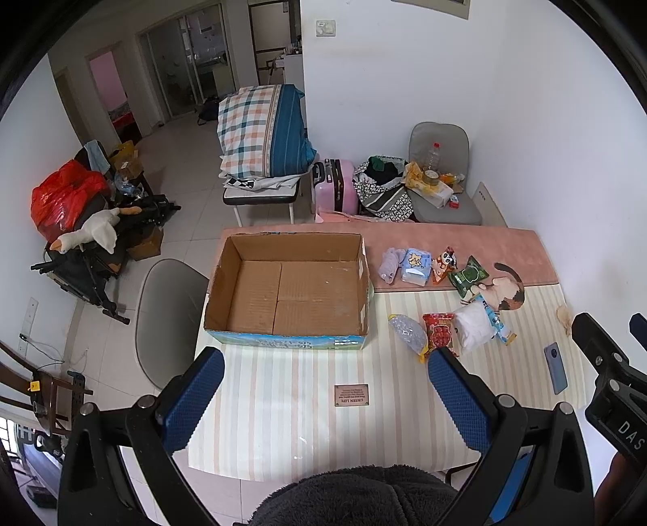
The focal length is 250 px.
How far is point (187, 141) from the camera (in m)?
2.618
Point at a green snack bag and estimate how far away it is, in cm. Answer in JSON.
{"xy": [472, 274], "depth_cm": 60.5}
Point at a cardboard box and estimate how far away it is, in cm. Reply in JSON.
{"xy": [144, 247], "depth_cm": 154.8}
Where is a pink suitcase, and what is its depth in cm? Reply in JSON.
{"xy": [335, 192], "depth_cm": 121.5}
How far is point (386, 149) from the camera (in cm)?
128.4
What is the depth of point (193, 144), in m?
2.551
